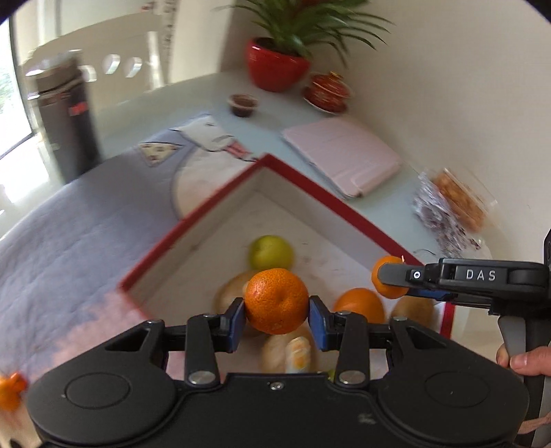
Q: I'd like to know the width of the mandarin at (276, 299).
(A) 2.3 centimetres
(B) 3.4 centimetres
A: (B) 3.4 centimetres
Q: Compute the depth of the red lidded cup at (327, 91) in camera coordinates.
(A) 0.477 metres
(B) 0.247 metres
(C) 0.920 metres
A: (A) 0.477 metres
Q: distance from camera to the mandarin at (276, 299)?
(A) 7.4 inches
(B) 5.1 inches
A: (B) 5.1 inches
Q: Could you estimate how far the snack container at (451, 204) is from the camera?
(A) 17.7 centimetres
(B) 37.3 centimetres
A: (B) 37.3 centimetres
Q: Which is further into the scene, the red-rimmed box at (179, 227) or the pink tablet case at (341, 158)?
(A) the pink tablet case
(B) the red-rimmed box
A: (A) the pink tablet case
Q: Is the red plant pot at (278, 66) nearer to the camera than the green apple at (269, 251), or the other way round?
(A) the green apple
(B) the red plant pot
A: (A) the green apple
